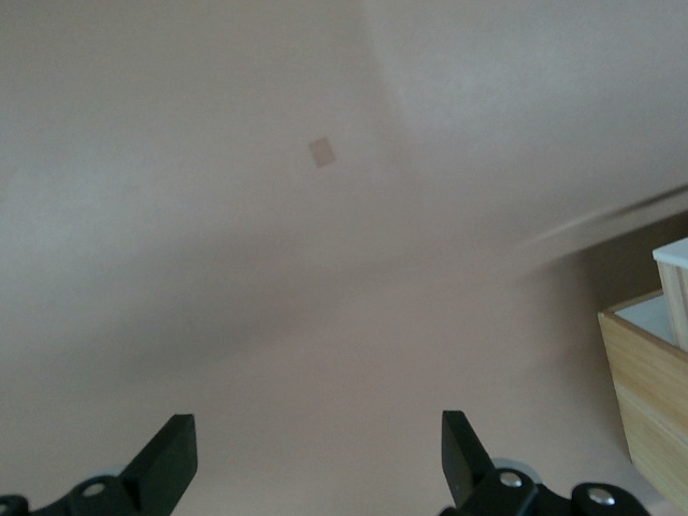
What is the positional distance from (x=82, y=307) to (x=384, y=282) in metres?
0.375

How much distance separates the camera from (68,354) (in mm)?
523

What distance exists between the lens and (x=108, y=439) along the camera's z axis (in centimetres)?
55.3

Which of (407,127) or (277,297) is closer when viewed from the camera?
(407,127)

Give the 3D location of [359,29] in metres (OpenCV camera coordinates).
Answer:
(0.013, -0.253, 0.450)

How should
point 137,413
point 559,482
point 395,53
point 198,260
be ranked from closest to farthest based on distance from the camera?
1. point 395,53
2. point 198,260
3. point 137,413
4. point 559,482

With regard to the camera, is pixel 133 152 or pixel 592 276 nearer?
pixel 133 152

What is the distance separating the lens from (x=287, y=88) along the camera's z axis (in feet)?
1.513

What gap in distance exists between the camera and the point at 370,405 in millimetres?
557

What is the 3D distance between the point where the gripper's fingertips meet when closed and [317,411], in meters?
0.416

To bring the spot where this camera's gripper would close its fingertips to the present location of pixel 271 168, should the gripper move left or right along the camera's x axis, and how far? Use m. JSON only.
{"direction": "left", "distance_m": 0.077}

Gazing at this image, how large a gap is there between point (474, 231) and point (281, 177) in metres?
0.241

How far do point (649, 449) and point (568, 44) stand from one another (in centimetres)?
51.0

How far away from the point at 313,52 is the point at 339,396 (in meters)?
0.420

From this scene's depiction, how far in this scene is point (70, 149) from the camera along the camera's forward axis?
467 mm

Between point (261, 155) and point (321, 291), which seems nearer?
point (261, 155)

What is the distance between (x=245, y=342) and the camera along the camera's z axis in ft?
1.736

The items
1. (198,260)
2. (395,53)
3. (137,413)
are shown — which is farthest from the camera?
(137,413)

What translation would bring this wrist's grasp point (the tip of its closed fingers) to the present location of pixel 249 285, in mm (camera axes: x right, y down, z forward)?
(-109, -34, 348)

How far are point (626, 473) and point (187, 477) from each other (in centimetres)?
68.9

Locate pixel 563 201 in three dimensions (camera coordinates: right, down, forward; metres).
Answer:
(0.263, -0.074, 0.503)

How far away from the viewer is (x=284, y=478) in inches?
22.78

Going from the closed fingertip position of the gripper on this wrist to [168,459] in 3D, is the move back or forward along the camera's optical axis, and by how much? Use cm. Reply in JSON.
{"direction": "back", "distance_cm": 3.7}

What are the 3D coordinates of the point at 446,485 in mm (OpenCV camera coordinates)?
(142, 319, 592)

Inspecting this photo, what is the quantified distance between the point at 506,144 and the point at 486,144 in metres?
0.024

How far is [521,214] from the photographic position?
50.5cm

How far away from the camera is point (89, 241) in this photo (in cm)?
49.2
